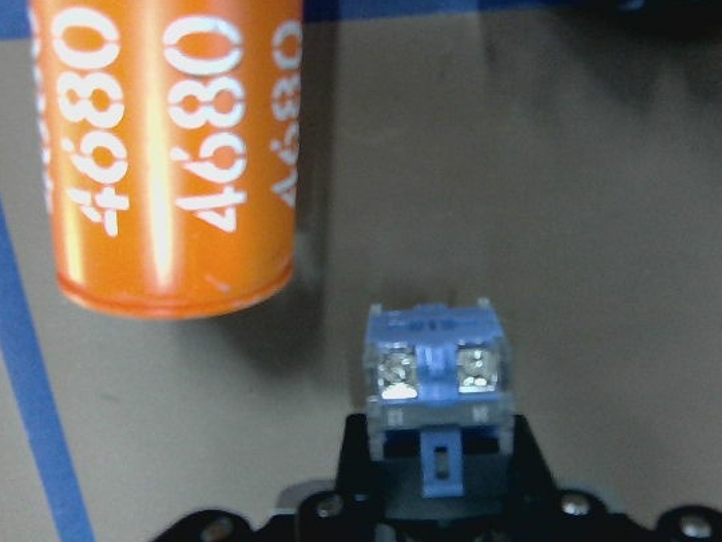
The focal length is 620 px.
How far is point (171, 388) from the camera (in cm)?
16.2
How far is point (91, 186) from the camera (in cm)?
10.1
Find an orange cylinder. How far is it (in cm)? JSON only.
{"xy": [166, 0], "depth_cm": 9.2}
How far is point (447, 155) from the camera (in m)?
0.146
